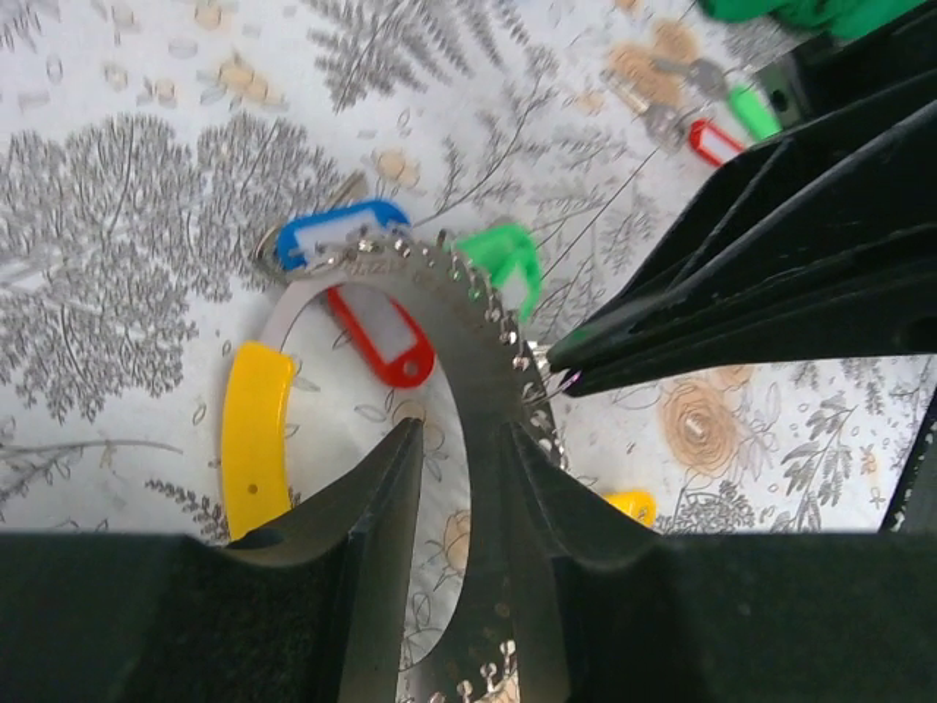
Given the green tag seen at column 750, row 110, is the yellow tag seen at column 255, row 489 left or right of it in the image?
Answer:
left
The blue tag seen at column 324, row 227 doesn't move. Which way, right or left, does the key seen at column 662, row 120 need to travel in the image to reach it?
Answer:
left
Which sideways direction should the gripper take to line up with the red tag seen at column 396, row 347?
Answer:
left
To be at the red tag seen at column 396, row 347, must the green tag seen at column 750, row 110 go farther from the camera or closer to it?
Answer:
closer
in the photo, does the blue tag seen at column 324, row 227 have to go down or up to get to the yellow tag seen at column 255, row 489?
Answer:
down
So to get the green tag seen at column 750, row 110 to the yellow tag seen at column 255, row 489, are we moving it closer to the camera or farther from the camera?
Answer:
closer
